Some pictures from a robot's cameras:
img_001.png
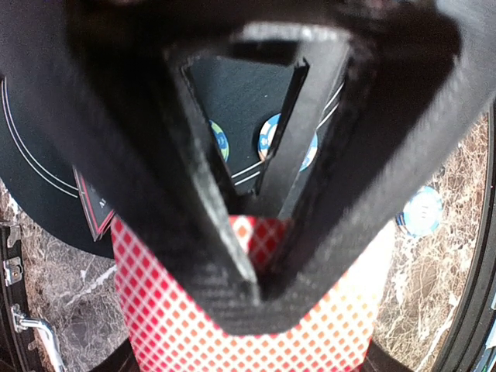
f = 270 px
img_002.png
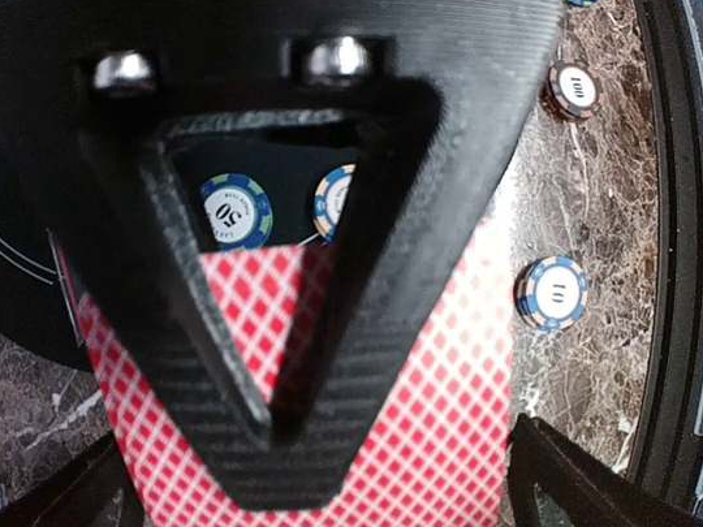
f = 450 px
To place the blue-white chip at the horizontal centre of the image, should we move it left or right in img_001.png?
left

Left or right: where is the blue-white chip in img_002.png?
right

